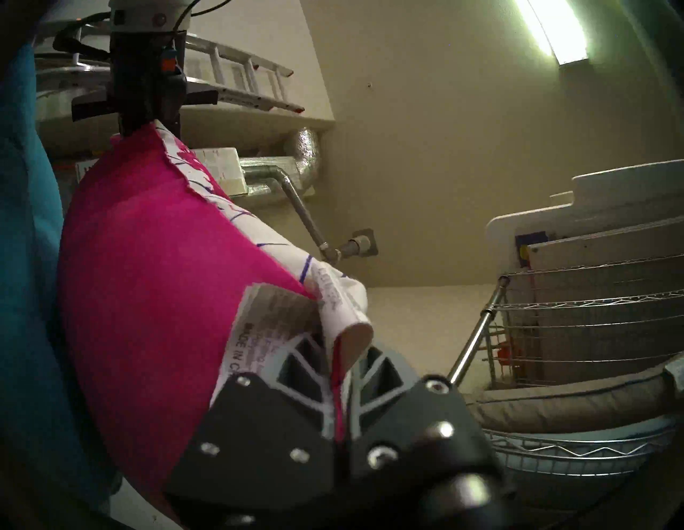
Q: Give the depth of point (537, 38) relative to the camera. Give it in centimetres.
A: Point (537, 38) sits about 126.4 centimetres away.
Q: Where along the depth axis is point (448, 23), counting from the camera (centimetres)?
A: Depth: 160.4 centimetres.
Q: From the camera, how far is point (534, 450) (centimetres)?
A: The camera is 23.2 centimetres from point (534, 450).
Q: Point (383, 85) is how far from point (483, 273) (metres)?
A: 1.786 metres or so.
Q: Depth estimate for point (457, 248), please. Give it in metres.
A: Approximately 2.101 metres.
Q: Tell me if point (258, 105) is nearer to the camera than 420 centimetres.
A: Yes
